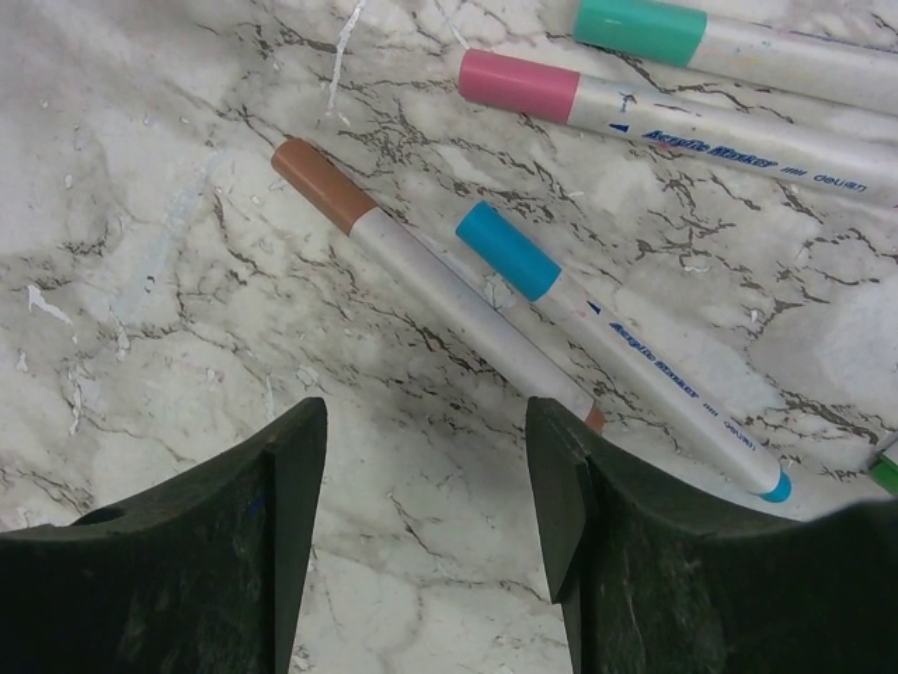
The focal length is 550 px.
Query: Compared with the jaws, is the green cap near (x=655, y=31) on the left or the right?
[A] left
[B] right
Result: [B]
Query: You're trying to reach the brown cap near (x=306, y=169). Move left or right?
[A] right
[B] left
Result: [B]
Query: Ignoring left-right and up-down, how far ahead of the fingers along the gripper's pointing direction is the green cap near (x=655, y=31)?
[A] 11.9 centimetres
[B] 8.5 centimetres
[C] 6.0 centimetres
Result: [C]
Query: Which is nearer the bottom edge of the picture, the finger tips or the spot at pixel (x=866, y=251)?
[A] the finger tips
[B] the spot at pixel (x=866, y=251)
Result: [A]
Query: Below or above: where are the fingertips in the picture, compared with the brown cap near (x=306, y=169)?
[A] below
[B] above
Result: [A]
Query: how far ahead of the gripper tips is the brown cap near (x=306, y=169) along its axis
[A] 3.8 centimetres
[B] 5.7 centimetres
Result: [B]
